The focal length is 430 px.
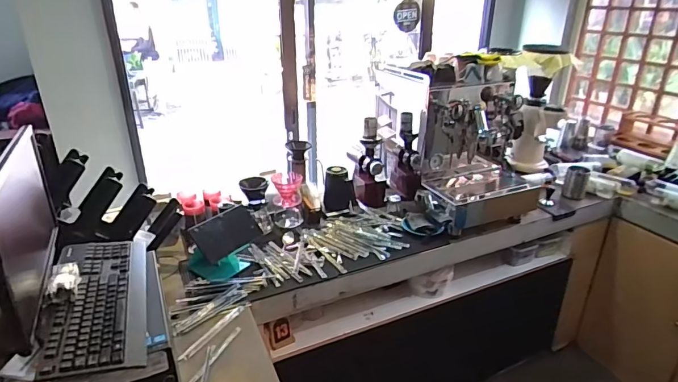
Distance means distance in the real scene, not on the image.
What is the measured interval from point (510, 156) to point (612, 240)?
63.2 cm

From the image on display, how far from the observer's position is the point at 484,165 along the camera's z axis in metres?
1.93

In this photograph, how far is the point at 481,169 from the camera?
6.376 ft

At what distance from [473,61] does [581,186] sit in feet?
2.82

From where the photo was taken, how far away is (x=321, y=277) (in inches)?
53.84

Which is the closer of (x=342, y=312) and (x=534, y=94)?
(x=342, y=312)

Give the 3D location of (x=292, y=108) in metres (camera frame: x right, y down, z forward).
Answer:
(-0.294, -0.515, 2.678)

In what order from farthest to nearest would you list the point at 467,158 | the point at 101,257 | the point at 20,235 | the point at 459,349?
1. the point at 459,349
2. the point at 467,158
3. the point at 101,257
4. the point at 20,235

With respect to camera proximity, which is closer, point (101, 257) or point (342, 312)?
point (101, 257)

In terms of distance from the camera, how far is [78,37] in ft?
6.67

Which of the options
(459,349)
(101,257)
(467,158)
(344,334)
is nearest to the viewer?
(101,257)

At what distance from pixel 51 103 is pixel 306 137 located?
4.443ft

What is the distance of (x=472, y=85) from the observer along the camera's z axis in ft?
5.62

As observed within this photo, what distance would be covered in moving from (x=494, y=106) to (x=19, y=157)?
5.307 ft

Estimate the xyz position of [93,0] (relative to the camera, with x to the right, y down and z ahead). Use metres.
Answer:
(-1.157, -0.897, 2.013)

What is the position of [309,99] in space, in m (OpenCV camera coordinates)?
(-0.187, -0.586, 2.727)

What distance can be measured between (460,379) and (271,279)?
119.9 centimetres

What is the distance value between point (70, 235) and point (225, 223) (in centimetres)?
46.0

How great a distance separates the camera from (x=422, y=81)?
1.61 m

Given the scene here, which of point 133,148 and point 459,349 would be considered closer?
point 459,349

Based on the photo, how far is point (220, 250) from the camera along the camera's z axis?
127.7 cm

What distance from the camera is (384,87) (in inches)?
100.54

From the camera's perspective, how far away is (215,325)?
1165 mm
